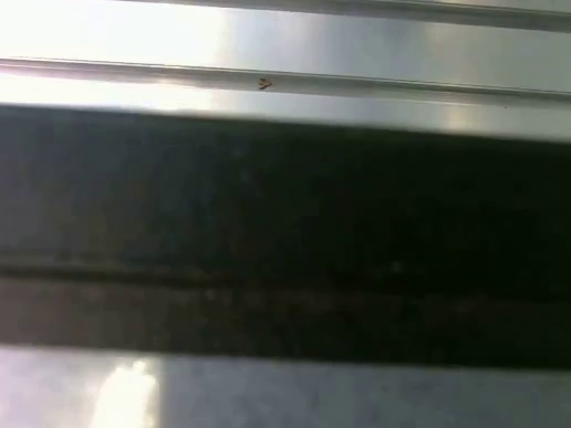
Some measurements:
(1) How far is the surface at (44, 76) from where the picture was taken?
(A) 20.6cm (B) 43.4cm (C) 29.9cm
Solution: A
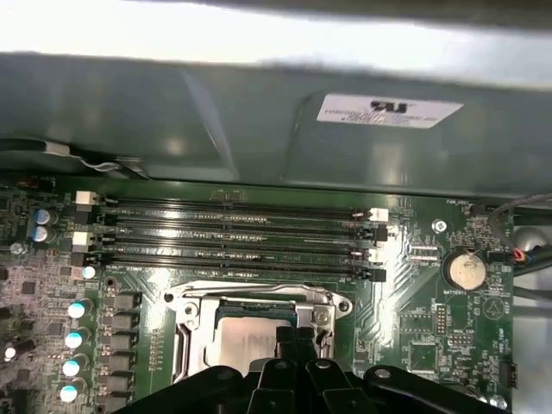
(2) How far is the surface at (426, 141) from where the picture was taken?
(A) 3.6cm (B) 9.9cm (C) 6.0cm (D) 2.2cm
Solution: B
